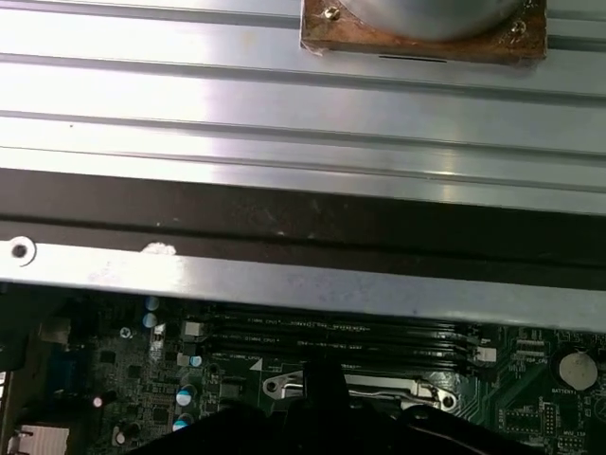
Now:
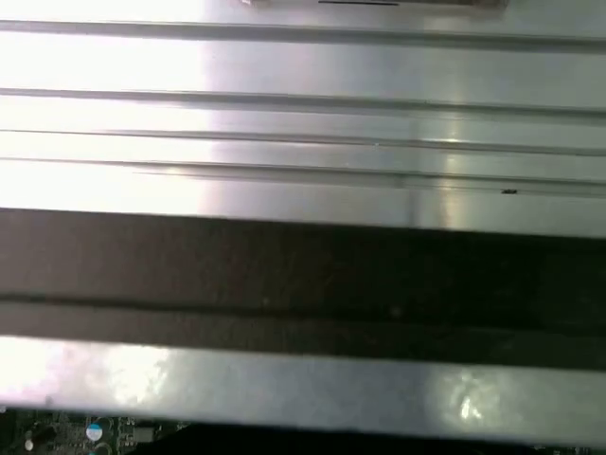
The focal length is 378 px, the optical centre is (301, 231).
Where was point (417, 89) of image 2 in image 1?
[461, 132]
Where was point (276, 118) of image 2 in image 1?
[340, 152]
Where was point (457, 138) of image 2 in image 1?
[497, 175]
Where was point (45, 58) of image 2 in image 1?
[138, 92]
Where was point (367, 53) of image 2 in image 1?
[420, 100]
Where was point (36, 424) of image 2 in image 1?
[121, 421]
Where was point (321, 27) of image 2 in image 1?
[380, 77]
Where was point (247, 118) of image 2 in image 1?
[315, 150]
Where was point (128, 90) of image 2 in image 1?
[210, 122]
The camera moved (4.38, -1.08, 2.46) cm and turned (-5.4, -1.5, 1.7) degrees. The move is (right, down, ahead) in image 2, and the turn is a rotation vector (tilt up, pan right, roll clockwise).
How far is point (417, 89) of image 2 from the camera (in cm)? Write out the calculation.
Match in image 1: (461, 132)
Lens distortion: small
Corrected for the turn = (461, 132) rotated by (5.4, 1.5, -1.7) degrees = (474, 86)
Shift in x = 474 - 417 = 57 px
Pixels from centre = 474 - 301 = 173 px
Depth = (focal length * move right - pixels from centre * move ahead) / shift = (378 * 4.38 - 173 * 2.46) / 57 = (1655.64 - 425.58) / 57 = 1230.06 / 57 = 21.6 cm
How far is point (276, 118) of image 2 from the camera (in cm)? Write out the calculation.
Match in image 1: (340, 152)
Lens distortion: small
Corrected for the turn = (340, 152) rotated by (5.4, 1.5, -1.7) degrees = (348, 112)
Shift in x = 348 - 276 = 72 px
Pixels from centre = 348 - 301 = 47 px
Depth = (focal length * move right - pixels from centre * move ahead) / shift = (378 * 4.38 - 47 * 2.46) / 72 = (1655.64 - 115.62) / 72 = 1540.02 / 72 = 21.4 cm
